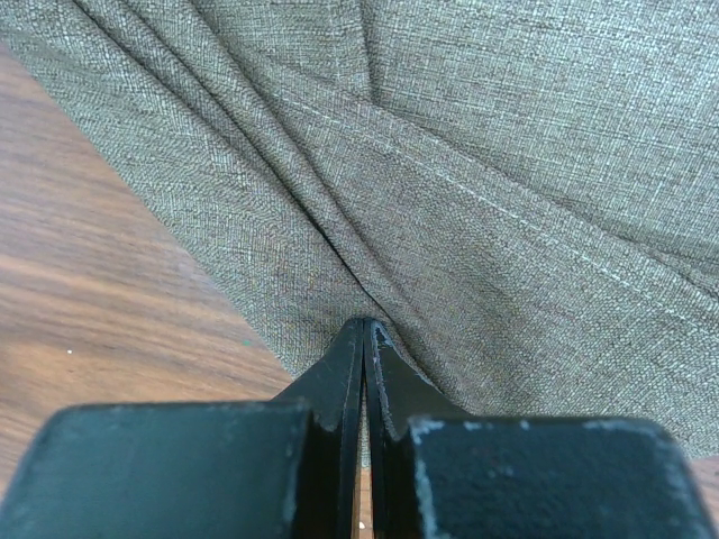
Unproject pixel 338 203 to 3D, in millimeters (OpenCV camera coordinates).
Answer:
(-9, -22, 133)

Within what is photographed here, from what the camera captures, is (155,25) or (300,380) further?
(155,25)

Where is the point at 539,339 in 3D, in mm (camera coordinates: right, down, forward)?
(53, 19, 135)

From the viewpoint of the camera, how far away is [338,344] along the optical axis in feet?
0.385

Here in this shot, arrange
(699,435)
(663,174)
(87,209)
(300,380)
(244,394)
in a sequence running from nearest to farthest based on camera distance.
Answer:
(300,380) < (663,174) < (699,435) < (87,209) < (244,394)

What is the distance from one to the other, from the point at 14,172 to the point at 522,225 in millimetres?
177

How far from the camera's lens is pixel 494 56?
0.375ft

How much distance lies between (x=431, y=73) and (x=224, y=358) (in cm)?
12.7

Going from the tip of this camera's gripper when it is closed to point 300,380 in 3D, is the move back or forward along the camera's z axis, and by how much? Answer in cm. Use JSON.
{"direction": "back", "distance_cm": 5.7}

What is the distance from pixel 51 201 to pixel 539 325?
17.5 cm

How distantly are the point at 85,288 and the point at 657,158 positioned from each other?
199mm

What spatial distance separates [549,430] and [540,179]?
0.104 meters

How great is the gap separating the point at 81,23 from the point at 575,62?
0.412ft

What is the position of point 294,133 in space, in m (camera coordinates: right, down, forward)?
(-0.021, -0.041, 0.127)

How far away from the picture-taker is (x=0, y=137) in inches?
6.05

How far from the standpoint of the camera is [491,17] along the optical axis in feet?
0.367

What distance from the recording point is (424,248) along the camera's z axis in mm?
135

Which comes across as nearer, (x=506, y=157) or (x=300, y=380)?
(x=300, y=380)

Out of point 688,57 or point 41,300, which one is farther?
point 41,300

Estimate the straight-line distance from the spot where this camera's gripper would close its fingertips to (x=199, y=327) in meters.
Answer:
0.067

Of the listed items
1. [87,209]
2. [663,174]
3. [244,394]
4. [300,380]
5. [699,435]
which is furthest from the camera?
[244,394]

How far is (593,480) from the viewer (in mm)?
31

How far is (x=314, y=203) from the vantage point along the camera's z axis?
5.04 inches

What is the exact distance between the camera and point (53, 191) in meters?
0.158

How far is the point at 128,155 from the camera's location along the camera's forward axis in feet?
0.411

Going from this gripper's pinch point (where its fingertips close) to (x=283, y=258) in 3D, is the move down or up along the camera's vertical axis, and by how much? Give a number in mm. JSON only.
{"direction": "up", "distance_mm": 23}

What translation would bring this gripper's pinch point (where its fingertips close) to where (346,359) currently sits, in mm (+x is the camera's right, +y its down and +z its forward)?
(-4, 2, -45)
